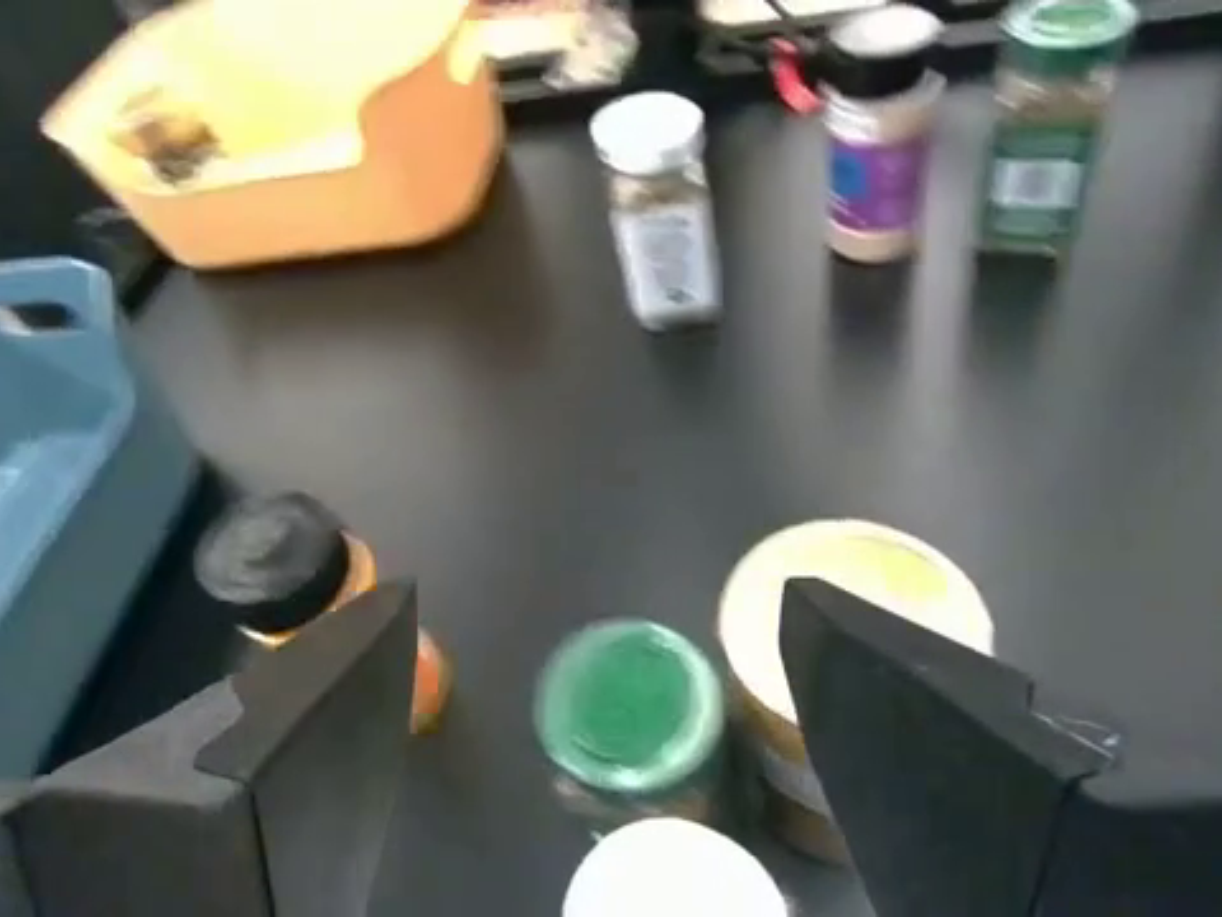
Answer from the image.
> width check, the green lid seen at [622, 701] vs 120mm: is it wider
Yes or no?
no
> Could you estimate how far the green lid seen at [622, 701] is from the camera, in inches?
Maybe 8.0in.
